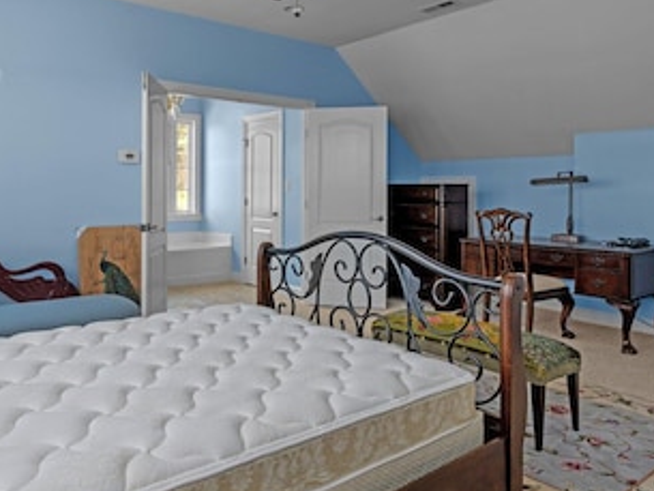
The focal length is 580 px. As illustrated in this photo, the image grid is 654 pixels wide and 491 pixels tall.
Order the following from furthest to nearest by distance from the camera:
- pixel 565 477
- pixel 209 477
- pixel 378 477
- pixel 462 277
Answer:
pixel 565 477
pixel 462 277
pixel 378 477
pixel 209 477

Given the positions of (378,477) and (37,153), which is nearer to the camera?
(378,477)

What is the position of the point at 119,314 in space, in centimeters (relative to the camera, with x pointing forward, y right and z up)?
(402, -145, -46)

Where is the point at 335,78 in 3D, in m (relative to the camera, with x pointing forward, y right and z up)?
(5.95, 0.08, 1.78)

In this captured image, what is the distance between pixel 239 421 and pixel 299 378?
0.35 meters

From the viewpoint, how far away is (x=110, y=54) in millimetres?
4312

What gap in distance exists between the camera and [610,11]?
4.11m

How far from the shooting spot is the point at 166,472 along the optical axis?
51.2 inches

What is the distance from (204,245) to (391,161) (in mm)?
2649

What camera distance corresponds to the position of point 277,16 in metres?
4.76

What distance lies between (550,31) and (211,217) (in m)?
4.94

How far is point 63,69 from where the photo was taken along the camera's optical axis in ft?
13.4

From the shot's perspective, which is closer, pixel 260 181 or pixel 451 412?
pixel 451 412

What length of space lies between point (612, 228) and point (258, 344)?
13.9ft

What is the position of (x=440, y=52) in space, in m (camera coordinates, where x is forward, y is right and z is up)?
(5.26, 1.05, 1.81)

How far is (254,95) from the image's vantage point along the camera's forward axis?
5.18m

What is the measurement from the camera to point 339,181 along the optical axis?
584 centimetres

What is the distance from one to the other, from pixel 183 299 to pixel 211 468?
5.36 m

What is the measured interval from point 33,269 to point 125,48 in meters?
1.83

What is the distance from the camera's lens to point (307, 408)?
5.37ft

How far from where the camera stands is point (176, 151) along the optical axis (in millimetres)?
7725

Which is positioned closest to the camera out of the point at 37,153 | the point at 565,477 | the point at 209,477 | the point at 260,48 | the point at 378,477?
the point at 209,477

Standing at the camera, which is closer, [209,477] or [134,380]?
[209,477]
